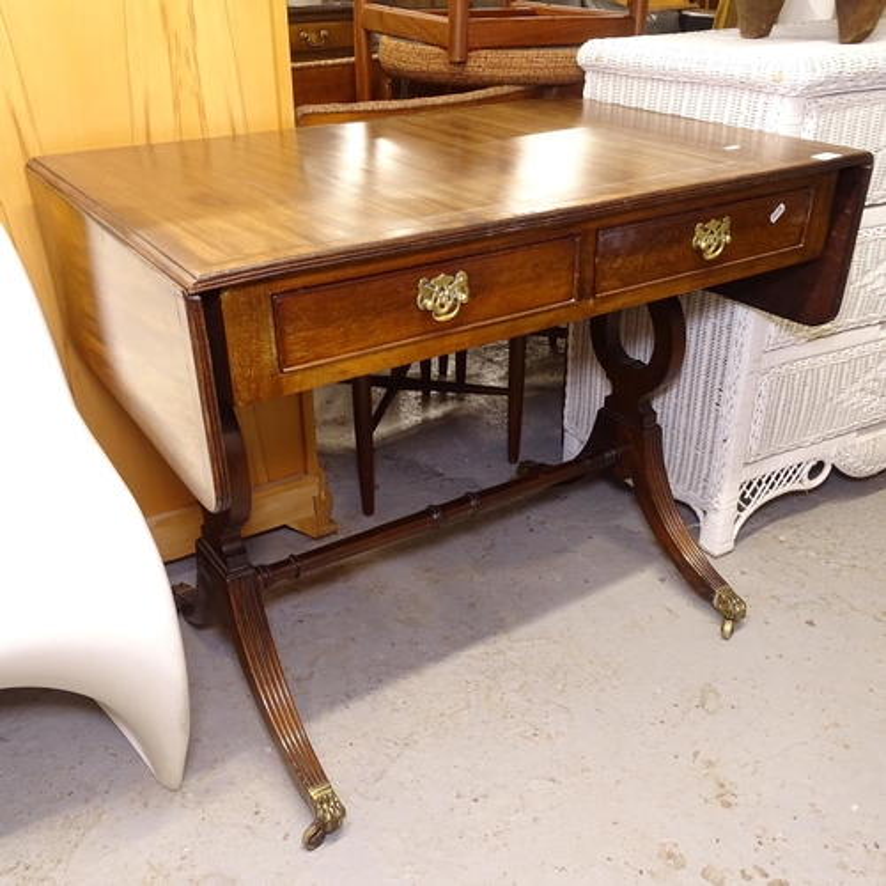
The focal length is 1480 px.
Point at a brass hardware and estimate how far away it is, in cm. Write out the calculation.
Position in the image: (323, 816)
Edges: (314, 847), (330, 785)
Span in the image = sqrt((330 - 314)^2 + (847 - 785)^2) = 64 px
Real span: about 7.6 cm
Depth = focal length * real span / span in the image = 1480 * 7.6 / 64 = 175.8 cm
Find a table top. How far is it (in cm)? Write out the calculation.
Position in the image: (404, 185)
Edges: (50, 185), (851, 149)
Span in the image = sqrt((851 - 50)^2 + (185 - 149)^2) = 802 px
Real span: about 93.4 cm
Depth = focal length * real span / span in the image = 1480 * 93.4 / 802 = 172.4 cm
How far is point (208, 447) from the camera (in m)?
1.564
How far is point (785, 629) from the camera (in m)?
2.113
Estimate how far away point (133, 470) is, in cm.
216.1
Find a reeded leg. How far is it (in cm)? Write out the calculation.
Position in the image: (254, 638)
Edges: (225, 411), (318, 844)
Span in the image = sqrt((318 - 225)^2 + (844 - 411)^2) = 443 px
Real span: about 55.9 cm
Depth = focal length * real span / span in the image = 1480 * 55.9 / 443 = 186.8 cm
